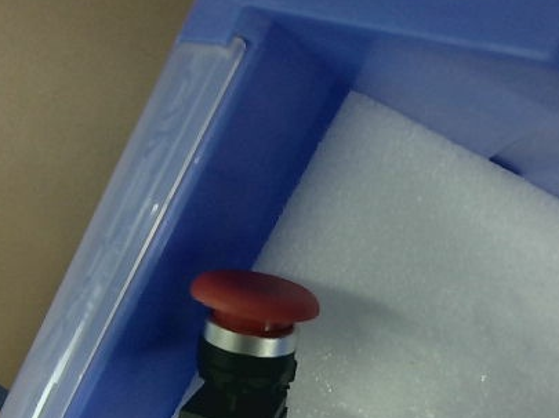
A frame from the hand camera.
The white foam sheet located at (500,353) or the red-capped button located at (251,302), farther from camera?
white foam sheet

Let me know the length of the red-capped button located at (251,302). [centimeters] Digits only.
3.6

